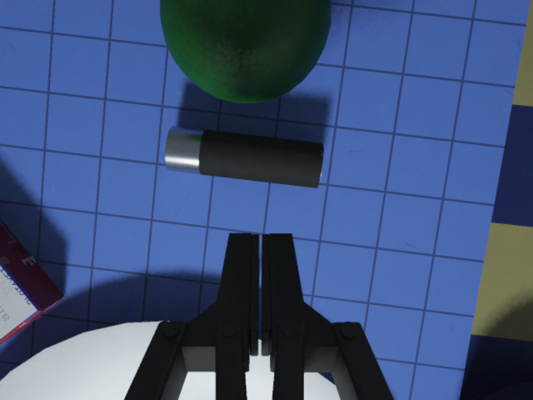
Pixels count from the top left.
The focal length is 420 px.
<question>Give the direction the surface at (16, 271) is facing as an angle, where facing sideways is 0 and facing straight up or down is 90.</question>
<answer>0 deg</answer>
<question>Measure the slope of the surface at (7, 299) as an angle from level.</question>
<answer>0 deg</answer>
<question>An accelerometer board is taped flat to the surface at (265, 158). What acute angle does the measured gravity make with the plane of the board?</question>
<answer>87 deg</answer>
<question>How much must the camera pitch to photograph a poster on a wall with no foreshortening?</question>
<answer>84 deg</answer>
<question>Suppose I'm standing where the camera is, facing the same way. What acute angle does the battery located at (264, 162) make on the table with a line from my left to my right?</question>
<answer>7 deg</answer>
